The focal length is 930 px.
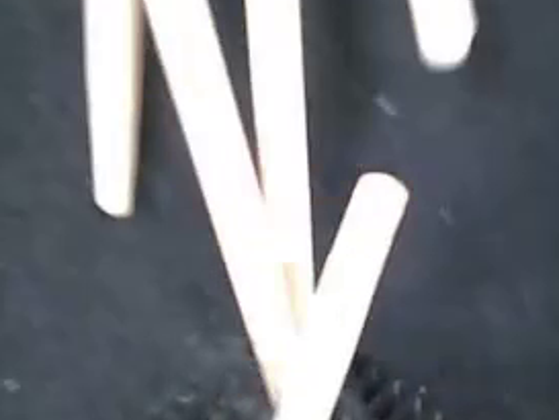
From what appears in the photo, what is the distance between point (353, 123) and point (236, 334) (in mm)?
37

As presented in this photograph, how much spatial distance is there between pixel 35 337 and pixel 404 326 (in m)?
0.055

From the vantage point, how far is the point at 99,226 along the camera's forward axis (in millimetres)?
134

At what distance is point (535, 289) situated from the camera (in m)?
0.138

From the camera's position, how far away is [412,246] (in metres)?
0.135

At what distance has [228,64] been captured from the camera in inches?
4.93

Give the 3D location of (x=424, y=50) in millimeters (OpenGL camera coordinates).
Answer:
(20, 22, -125)

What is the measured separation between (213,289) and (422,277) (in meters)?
0.031

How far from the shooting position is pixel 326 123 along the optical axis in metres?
0.129

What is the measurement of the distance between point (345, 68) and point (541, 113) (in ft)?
0.093

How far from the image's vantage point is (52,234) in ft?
0.441

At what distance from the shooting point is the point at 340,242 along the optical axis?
5.16 inches

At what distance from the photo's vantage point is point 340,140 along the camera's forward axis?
12.9 centimetres

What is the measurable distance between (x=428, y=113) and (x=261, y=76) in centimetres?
2.4

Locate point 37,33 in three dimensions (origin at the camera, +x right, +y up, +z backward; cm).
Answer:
(-3.1, 2.3, -12.5)

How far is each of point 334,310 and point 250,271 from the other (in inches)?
0.52

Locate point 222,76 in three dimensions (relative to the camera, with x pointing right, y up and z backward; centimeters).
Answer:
(-0.7, 1.7, -12.1)

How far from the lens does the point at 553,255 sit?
136mm
